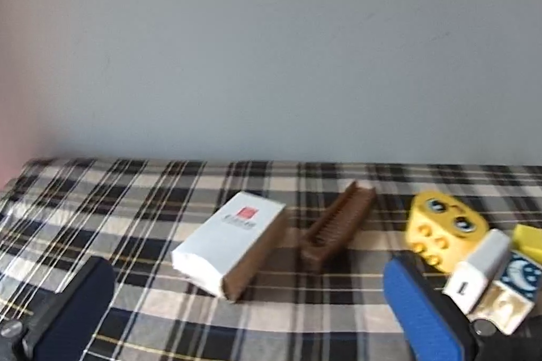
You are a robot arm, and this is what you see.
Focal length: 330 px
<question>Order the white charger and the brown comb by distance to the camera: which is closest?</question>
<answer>white charger</answer>
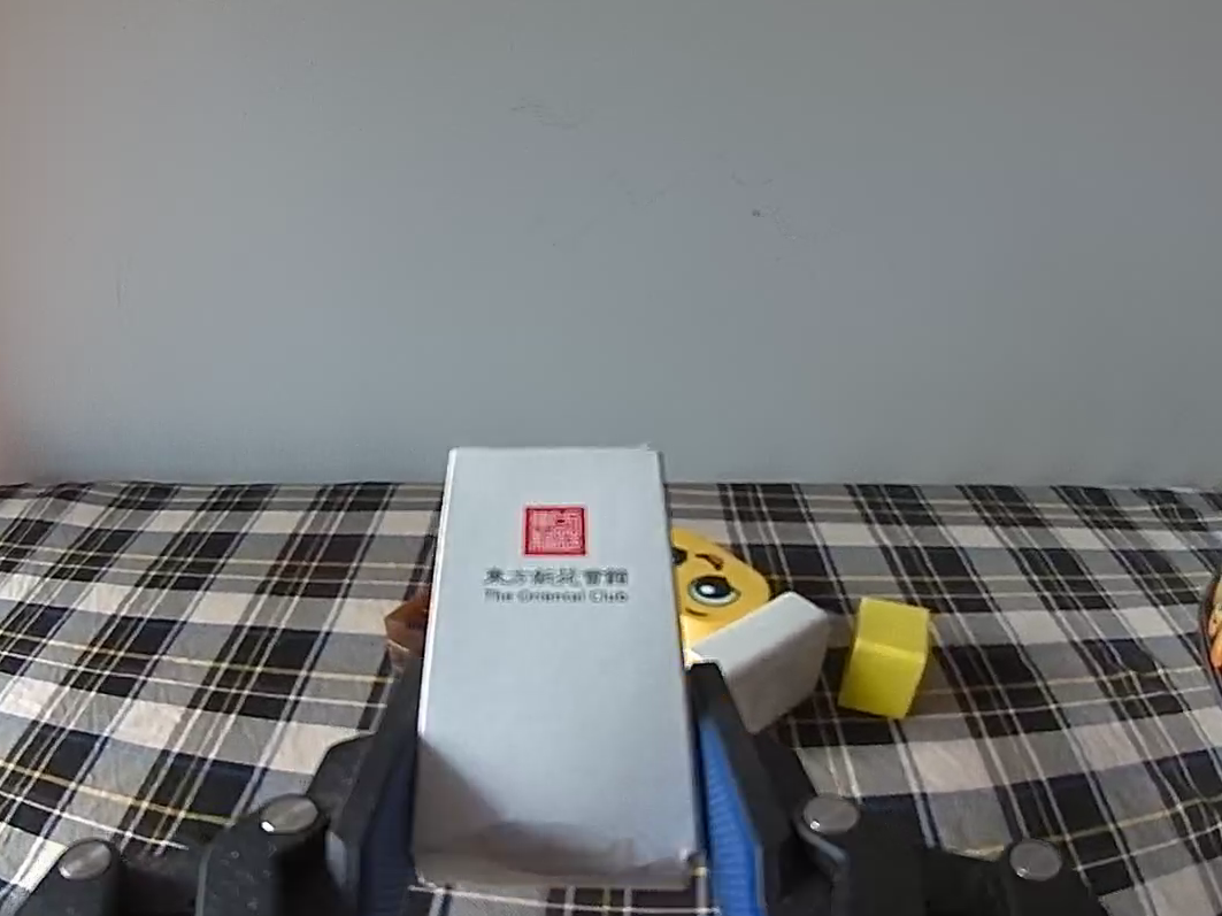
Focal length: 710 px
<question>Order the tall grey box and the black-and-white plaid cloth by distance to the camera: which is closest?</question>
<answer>tall grey box</answer>
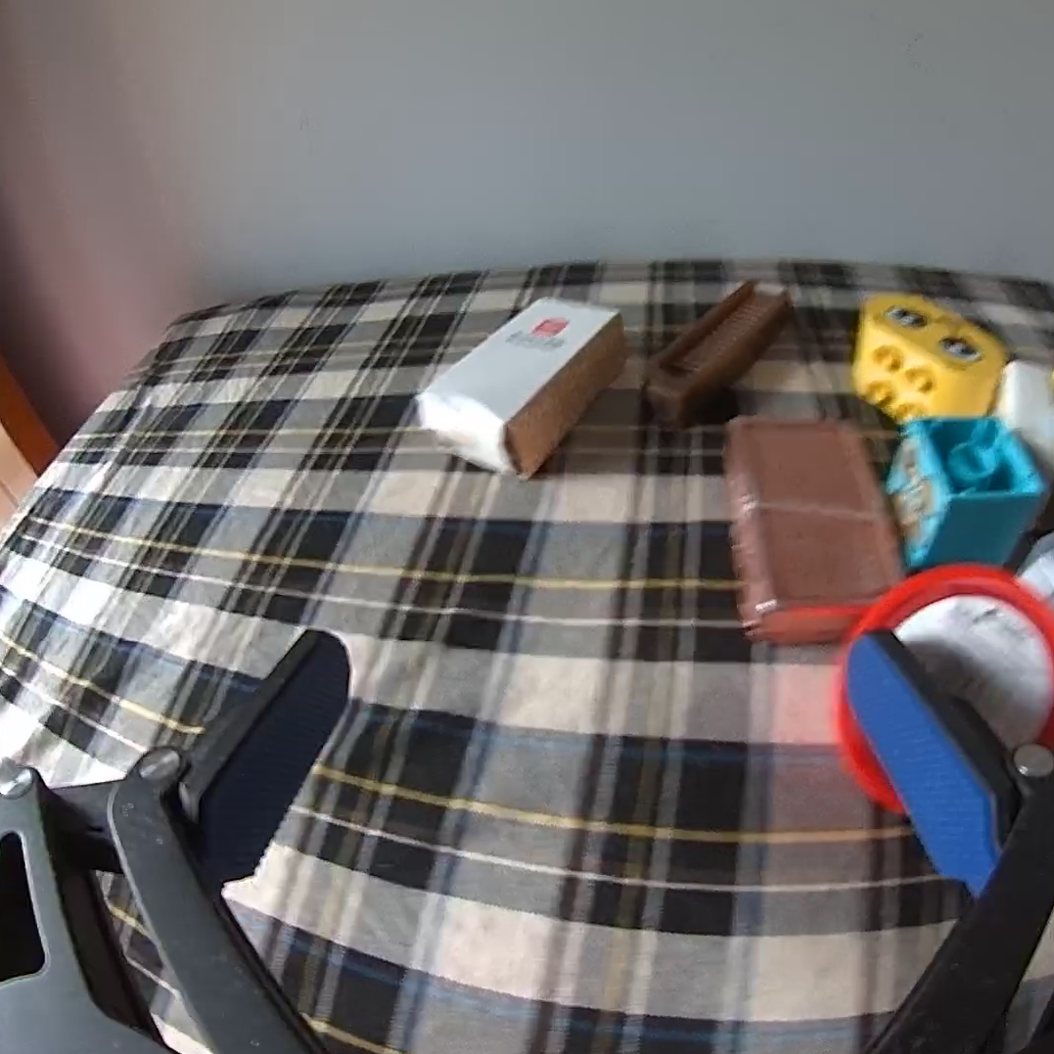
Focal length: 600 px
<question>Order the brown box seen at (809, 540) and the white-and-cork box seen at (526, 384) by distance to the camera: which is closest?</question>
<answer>brown box</answer>
